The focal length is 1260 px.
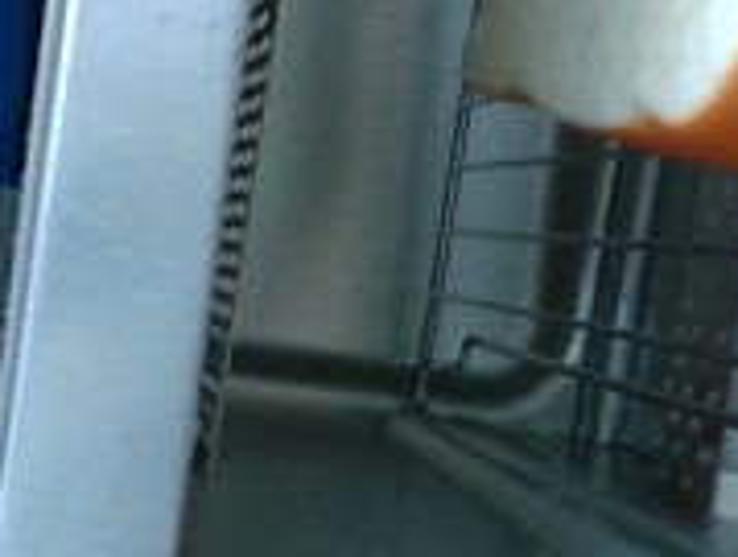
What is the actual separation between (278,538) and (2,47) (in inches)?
4.68

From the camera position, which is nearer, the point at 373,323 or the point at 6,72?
the point at 6,72

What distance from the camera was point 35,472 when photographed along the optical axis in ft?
0.52

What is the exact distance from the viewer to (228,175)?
16.3cm

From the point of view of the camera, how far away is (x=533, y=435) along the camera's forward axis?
37.4cm

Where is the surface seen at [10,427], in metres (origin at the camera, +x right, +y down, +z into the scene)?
(-0.045, 0.019, 0.161)

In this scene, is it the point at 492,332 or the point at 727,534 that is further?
the point at 492,332

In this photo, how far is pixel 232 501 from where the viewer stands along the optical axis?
21.7 cm

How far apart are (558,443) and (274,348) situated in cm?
8.9

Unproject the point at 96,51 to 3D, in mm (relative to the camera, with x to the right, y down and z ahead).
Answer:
(-34, -28, 162)

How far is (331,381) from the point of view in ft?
1.24

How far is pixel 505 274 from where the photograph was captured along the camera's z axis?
39.3 cm

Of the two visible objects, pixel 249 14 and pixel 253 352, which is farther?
pixel 253 352

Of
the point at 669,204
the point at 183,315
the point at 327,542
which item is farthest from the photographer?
the point at 669,204

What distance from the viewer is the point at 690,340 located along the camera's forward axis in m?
0.28

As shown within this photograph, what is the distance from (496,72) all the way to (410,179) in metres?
0.12

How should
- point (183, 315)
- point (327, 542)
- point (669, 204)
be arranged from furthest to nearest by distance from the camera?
point (669, 204) → point (327, 542) → point (183, 315)

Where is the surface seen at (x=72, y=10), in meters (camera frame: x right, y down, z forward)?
(-0.037, -0.033, 0.163)

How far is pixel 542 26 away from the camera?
0.25 metres

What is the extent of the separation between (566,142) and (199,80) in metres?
0.25

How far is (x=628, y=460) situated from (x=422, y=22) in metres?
0.15

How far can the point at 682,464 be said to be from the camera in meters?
0.28

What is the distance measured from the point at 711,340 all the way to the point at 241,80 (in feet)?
0.50
